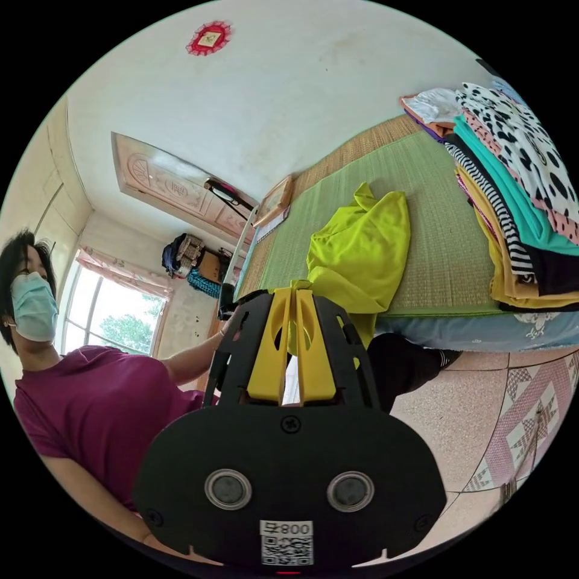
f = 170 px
How far from the camera would you say the point at x=275, y=233 is? Use a full sentence.

From where the picture was taken, the point at x=275, y=233 is about 44.1 inches away.

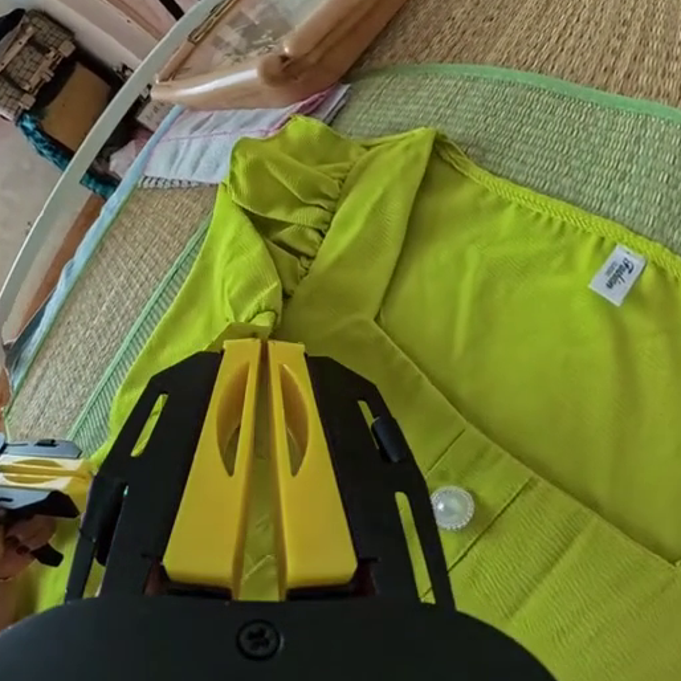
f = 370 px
How far from the camera would you say the point at x=539, y=351 is? Use a full sentence.

From where the picture was taken, the point at x=539, y=351 is about 7.4 inches away.

